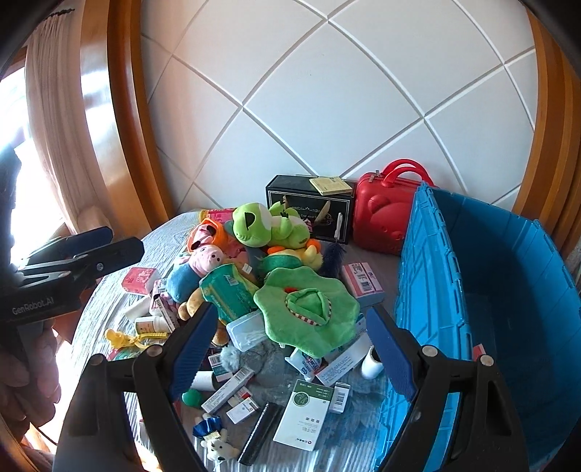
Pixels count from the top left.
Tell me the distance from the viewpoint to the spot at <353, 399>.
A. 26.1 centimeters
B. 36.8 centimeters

B.

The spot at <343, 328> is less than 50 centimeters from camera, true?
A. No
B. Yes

B.

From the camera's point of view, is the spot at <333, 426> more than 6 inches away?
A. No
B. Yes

B.

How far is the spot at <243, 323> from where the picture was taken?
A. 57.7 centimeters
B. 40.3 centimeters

B.

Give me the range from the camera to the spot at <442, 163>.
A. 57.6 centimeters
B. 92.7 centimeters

A.

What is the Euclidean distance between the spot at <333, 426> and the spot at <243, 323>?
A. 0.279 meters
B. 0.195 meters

A.

